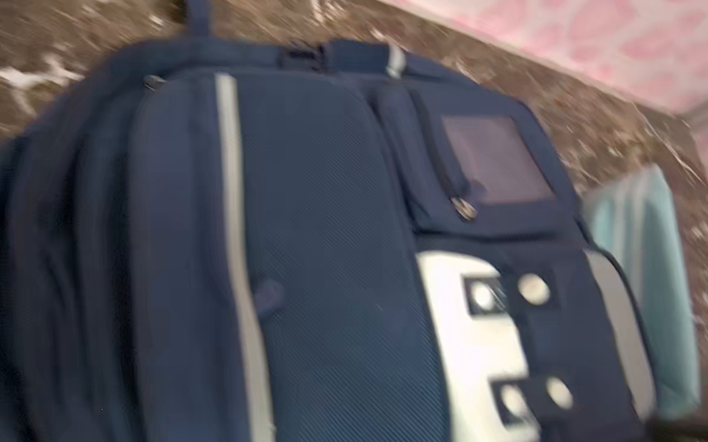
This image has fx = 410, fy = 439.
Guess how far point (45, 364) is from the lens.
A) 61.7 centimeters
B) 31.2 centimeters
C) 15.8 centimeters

C)

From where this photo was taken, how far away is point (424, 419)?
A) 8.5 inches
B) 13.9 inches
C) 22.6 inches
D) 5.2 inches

A)

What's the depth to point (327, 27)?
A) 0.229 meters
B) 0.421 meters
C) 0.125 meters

B)

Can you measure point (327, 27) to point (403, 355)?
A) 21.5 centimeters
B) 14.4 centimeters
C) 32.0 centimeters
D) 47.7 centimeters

C)

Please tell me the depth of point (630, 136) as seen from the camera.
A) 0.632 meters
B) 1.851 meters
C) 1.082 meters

A)

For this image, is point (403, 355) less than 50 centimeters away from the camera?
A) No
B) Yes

B)

